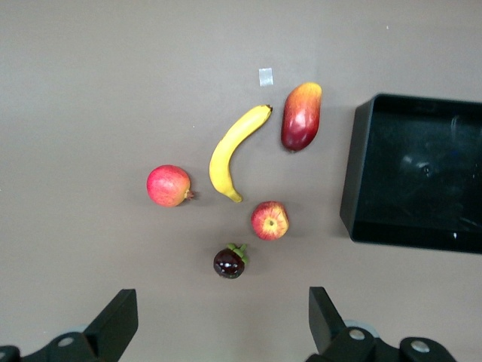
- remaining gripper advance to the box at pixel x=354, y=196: 31.1 centimetres
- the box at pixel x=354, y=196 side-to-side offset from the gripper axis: right 19.0 centimetres
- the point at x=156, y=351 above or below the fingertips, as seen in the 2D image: below
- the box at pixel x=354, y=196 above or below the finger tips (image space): above
